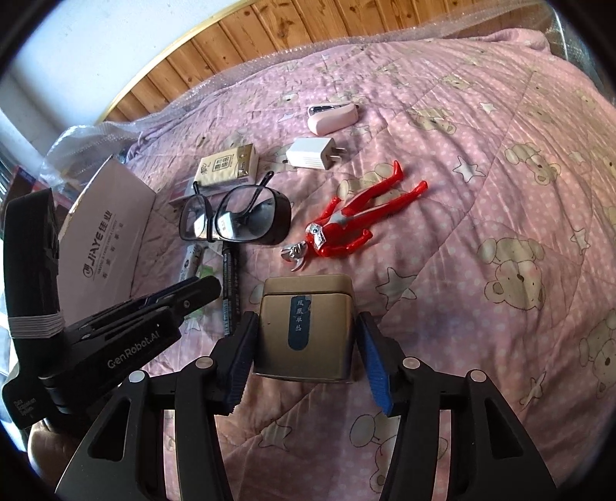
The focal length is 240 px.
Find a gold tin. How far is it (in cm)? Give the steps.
Location: (305, 328)
Opposite edges: (259, 326), (352, 328)
Size in pixels = √((352 − 259)² + (328 − 326)²) = 93 px
True size ≈ 4.4 cm
Distance = focal length × true size / size in pixels = 240 × 4.4 / 93 = 11.4 cm
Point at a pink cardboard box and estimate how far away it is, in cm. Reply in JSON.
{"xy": [112, 231], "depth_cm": 25.4}
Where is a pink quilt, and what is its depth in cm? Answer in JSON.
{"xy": [481, 173], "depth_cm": 15.2}
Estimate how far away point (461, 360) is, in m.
0.106
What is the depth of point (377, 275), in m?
0.150
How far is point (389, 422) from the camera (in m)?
0.103
